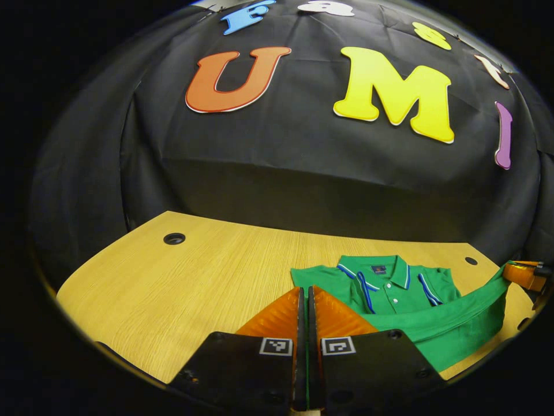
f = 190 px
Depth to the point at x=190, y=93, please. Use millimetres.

around 400 mm

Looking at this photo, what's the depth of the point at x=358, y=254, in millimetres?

around 377 mm

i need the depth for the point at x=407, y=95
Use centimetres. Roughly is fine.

around 29 cm

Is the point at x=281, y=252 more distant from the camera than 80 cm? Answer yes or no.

no

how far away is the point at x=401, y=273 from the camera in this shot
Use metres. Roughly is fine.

around 0.28 m

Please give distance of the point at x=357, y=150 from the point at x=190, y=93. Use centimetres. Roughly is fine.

around 51 cm

